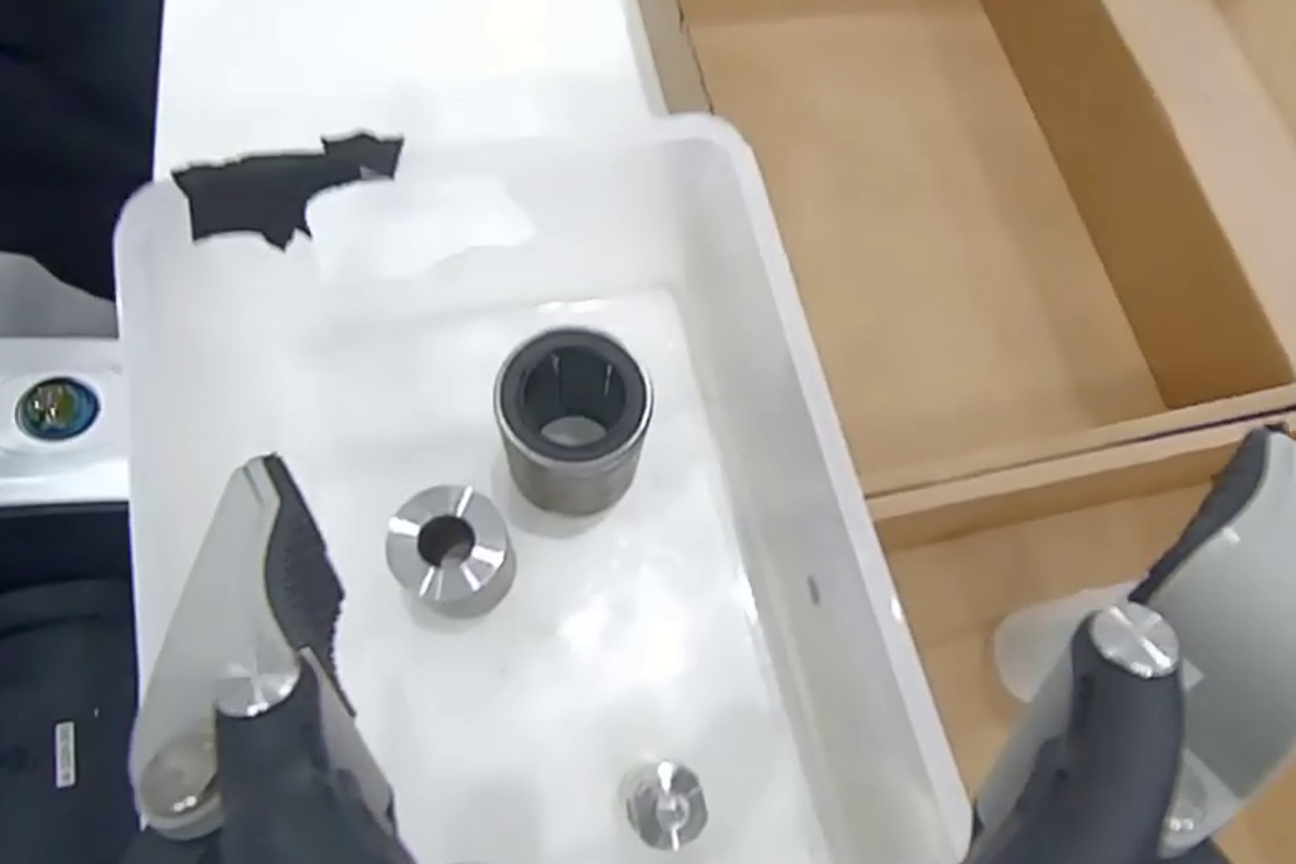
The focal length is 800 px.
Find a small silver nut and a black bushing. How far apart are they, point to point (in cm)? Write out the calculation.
Small silver nut: pixel (671, 800), depth ~ 24.1 cm
Black bushing: pixel (573, 415), depth ~ 29.9 cm
Difference in the image plane ~ 12.4 cm
Depth difference = 29.9 - 24.1 = 5.8 cm
Total distance = sqrt(difference in the image plane**2 + depth difference**2) = sqrt(12.4**2 + 5.8**2) = 13.7 cm
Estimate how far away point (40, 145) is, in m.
0.55
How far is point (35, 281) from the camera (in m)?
0.90
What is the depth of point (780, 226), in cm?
37.8
